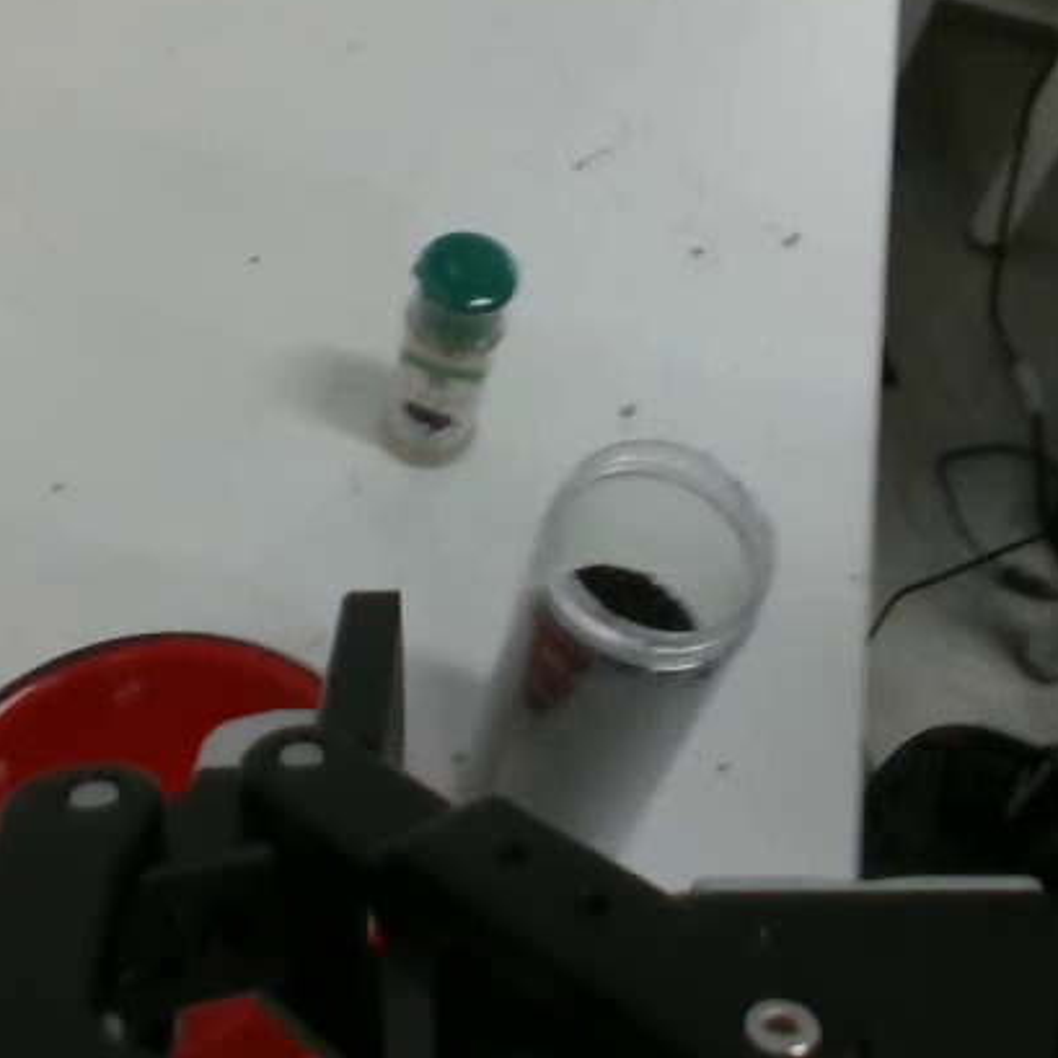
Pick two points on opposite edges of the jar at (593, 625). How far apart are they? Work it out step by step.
Actual size ≈ 5.7 cm
Opposite edges: (524, 593), (714, 681)
Size in the image = √((714 − 524)² + (681 − 593)²) = 209 px
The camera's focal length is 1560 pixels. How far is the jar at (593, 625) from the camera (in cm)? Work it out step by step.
Depth = focal length × actual size ÷ size in the image = 1560 × 5.7 ÷ 209 = 42.5 cm
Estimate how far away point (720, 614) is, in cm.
42.0
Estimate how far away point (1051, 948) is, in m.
0.111
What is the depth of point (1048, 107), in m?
1.360
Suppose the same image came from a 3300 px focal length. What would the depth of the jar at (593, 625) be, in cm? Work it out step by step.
Depth = focal length × actual size ÷ size in the image = 3300 × 5.7 ÷ 209 = 90.0 cm
